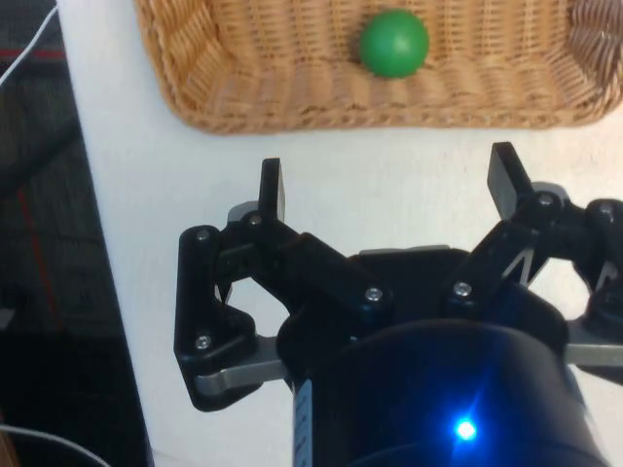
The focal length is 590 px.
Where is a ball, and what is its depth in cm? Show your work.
Pixel: (393, 42)
Endpoints: (358, 43), (428, 43)
Apparent size = 428 - 358 = 70 px
Real size ~ 4.4 cm
Distance from the camera = focal length * real size / apparent size = 590 * 4.4 / 70 = 37.1 cm
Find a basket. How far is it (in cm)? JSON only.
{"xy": [204, 93], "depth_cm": 40.1}
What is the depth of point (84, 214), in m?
1.46
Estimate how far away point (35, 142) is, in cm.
136.0
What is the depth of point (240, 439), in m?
0.65
